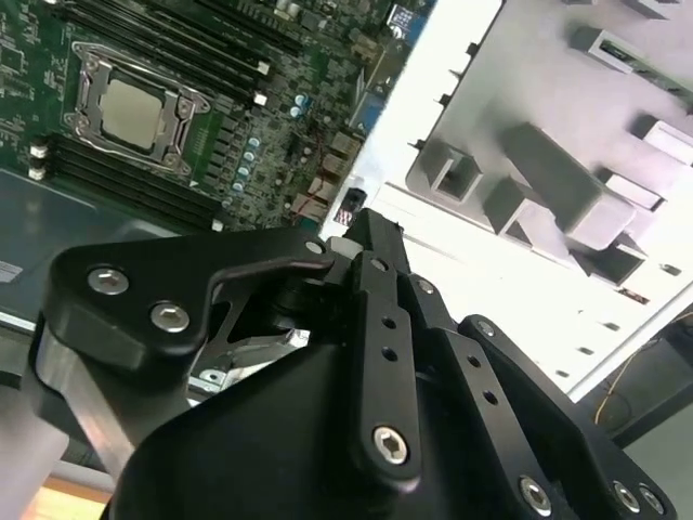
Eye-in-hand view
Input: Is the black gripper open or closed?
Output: It looks closed
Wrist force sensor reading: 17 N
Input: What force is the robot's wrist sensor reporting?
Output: The wrist force sensor reports 17 N.
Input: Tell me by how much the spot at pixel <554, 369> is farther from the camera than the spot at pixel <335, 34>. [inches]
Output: 7.4 inches behind.
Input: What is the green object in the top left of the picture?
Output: It is a green circuit board, like a computer motherboard.
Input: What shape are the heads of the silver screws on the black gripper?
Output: Round
